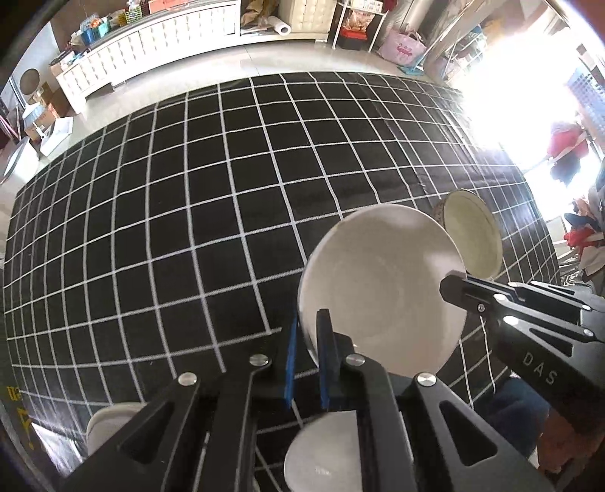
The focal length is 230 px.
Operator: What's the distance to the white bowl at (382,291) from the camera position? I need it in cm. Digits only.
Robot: 15.0
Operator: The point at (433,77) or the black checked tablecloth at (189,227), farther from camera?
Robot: point at (433,77)
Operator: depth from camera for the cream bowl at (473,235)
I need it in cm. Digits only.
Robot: 22.7
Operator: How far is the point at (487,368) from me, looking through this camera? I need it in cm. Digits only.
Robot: 21.6
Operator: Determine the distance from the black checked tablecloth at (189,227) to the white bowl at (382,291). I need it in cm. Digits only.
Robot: 18.7
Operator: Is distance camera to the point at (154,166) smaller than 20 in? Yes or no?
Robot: yes
